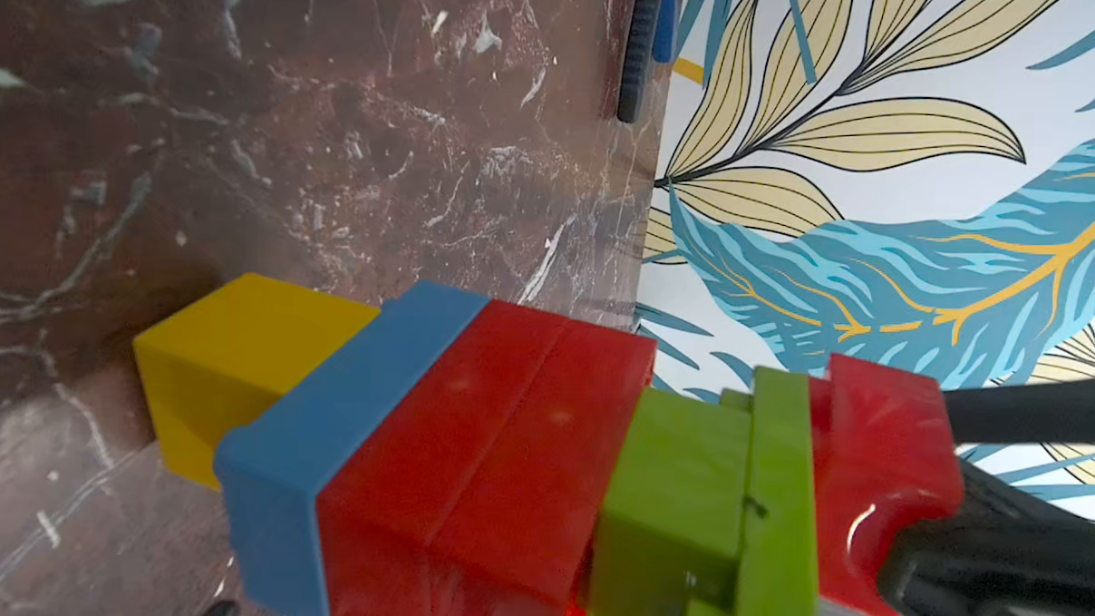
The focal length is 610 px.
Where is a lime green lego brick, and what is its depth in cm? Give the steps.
Position in the image: (667, 537)
Edge pixels: (597, 524), (738, 551)
Size in the image = sqrt((738 - 597)^2 + (551 - 524)^2) = 144 px
True size ≈ 1.9 cm
Distance from the camera = focal length * true size / size in the image = 610 * 1.9 / 144 = 8.0 cm
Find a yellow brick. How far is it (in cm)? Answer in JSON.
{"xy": [238, 348], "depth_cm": 12.1}
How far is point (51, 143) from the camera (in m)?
0.105
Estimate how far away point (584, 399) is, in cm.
10.8
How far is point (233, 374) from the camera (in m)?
0.115
